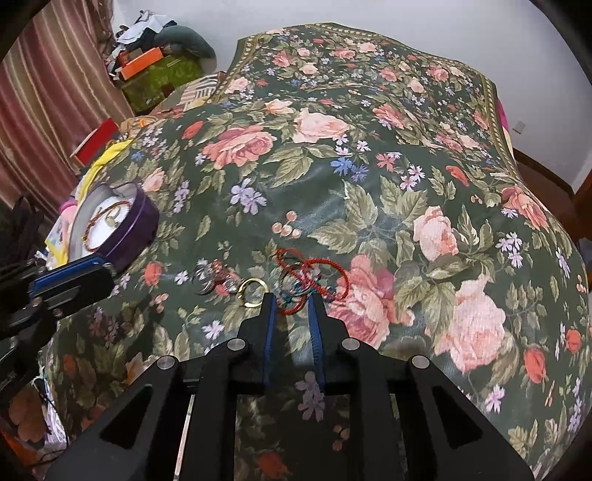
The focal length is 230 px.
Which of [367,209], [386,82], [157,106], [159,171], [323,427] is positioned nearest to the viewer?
[323,427]

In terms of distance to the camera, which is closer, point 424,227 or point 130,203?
point 424,227

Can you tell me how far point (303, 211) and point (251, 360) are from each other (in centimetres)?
10.0

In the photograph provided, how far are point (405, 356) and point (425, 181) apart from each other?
11.3cm

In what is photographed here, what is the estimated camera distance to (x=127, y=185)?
0.165 metres

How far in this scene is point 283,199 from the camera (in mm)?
150

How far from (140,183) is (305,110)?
0.646 feet

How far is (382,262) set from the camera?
0.433 ft

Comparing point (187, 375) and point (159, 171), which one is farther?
point (159, 171)

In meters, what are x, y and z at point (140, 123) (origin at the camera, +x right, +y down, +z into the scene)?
(-0.592, -0.483, 0.674)

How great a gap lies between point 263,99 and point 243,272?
0.191m

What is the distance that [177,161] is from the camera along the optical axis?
7.88 inches

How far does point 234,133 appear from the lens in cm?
18.7

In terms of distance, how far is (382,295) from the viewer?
12.7 cm

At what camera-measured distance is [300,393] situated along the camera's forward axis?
10.9cm

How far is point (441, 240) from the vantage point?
122 mm

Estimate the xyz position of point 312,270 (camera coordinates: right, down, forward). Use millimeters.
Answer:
(15, 16, 141)
